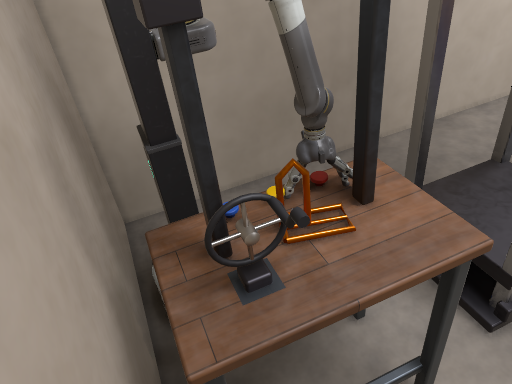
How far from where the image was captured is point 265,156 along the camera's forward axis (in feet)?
8.78

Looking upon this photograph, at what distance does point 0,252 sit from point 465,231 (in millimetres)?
1001

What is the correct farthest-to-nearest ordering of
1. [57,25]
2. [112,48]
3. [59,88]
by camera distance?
[112,48], [57,25], [59,88]

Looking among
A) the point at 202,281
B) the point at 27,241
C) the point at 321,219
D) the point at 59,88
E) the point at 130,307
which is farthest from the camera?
the point at 59,88

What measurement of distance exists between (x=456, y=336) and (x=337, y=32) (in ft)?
5.88

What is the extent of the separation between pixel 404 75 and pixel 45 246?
269.9cm

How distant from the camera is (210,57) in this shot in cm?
217.9

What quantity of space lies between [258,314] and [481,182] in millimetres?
1647

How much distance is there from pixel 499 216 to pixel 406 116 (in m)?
1.39

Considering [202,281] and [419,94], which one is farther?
[419,94]

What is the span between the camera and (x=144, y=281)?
2096mm

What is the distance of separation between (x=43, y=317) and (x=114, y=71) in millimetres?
1709

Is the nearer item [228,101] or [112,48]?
[112,48]

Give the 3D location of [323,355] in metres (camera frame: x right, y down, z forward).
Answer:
(0.284, 0.688, 1.648)

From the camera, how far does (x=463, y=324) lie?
169.0cm

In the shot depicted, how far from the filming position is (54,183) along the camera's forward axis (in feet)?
3.08

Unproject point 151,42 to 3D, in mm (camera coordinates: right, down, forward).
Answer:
(-316, -451, 1183)

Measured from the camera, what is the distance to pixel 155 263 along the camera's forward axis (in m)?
1.04

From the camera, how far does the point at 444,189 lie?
1995 millimetres

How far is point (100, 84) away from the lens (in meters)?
2.03

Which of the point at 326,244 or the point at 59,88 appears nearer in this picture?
the point at 326,244

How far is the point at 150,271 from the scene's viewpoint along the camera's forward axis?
7.056 feet

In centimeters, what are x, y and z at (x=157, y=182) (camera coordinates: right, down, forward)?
(-35.6, -3.4, 141.6)
